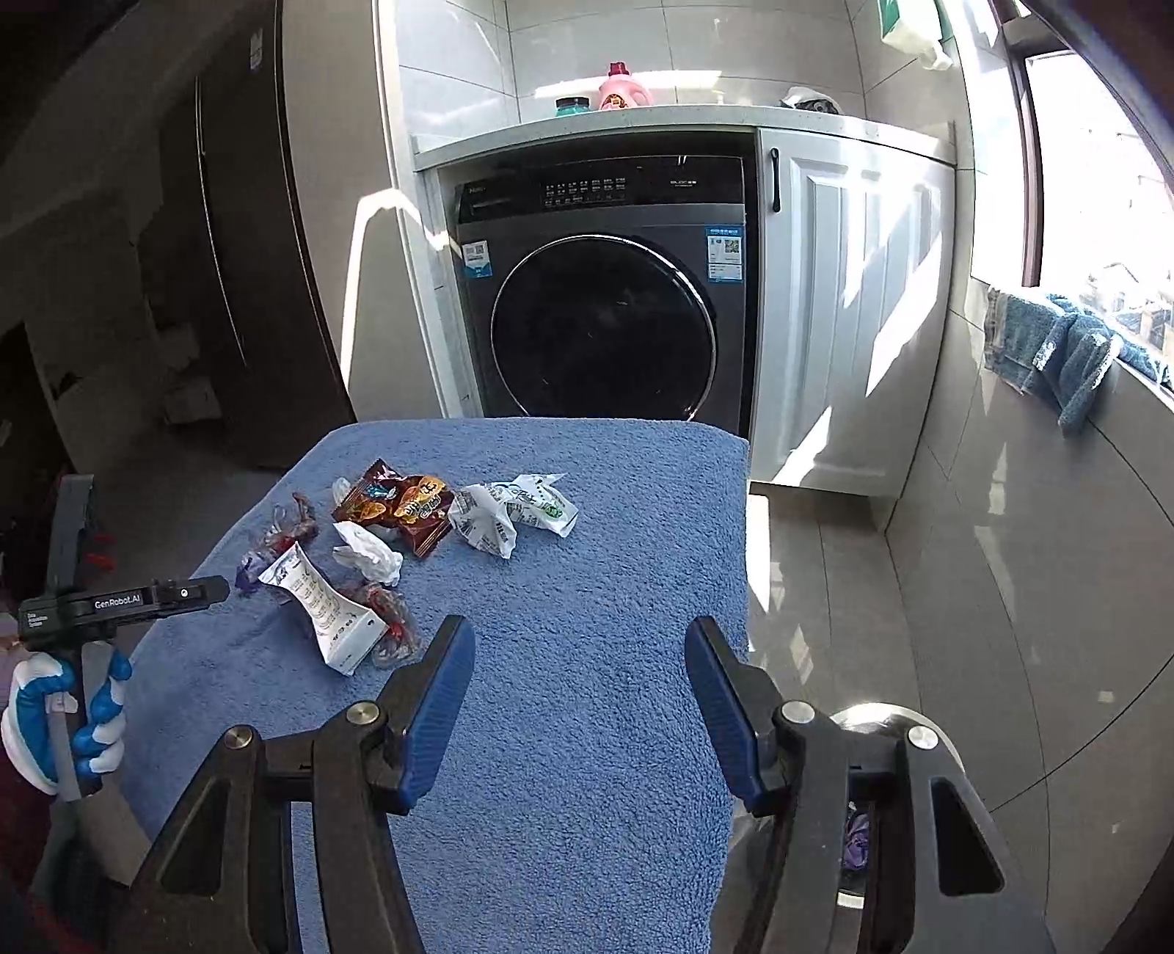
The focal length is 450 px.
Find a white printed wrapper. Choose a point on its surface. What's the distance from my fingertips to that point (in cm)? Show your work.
Where the fingertips would meet: at (583, 635), depth ≈ 12.9 cm
White printed wrapper: at (483, 511), depth ≈ 39.1 cm
Ahead = object depth - fingertip depth = 39.1 - 12.9 = 26.2 cm
Right of the fingertips ≈ -8.6 cm
Down from the fingertips ≈ -3.6 cm
Straight-line distance = √(ahead² + right² + down²) = √(26.2² + (-8.6)² + (-3.6)²) = 27.8 cm
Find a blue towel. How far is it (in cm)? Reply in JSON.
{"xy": [572, 823], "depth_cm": 20.7}
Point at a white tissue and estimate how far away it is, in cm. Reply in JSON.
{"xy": [365, 551], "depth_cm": 33.4}
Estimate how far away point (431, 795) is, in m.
0.222
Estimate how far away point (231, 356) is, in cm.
123.7
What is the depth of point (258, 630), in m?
0.332
